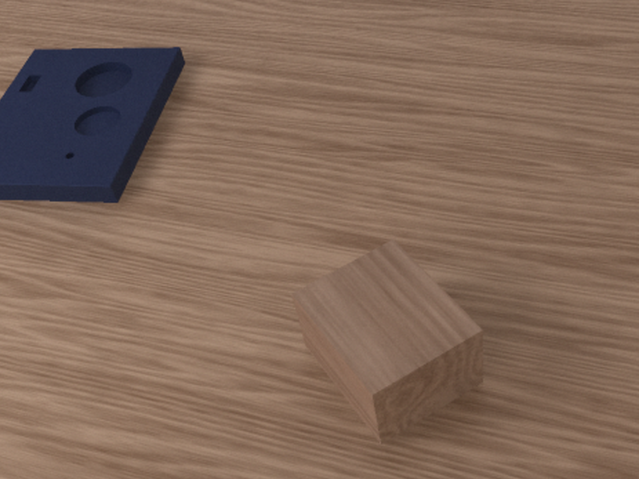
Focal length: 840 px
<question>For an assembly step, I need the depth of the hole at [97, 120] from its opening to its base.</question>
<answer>about 4 mm</answer>
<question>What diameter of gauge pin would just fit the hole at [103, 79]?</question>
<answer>about 35 mm</answer>
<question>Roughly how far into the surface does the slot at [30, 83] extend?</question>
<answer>about 4 mm</answer>
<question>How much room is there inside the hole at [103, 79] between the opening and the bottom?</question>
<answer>about 6 mm</answer>
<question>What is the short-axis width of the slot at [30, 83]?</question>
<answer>about 8 mm</answer>
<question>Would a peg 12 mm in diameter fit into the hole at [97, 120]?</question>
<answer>yes</answer>
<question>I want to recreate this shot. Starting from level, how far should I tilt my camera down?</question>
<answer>about 44°</answer>
